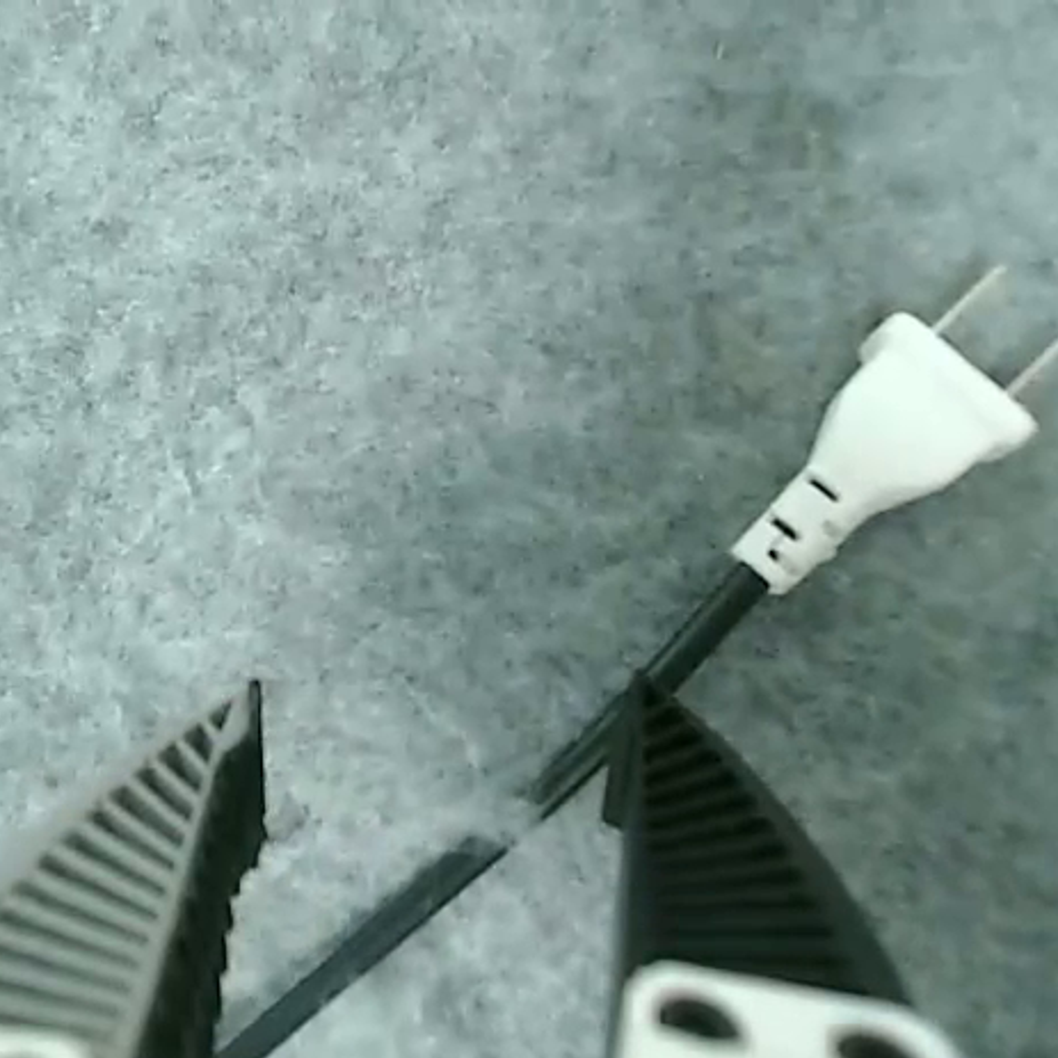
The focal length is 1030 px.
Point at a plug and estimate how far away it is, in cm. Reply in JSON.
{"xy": [922, 417], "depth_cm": 13.7}
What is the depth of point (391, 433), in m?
0.160
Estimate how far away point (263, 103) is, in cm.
16.7
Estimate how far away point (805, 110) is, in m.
0.154
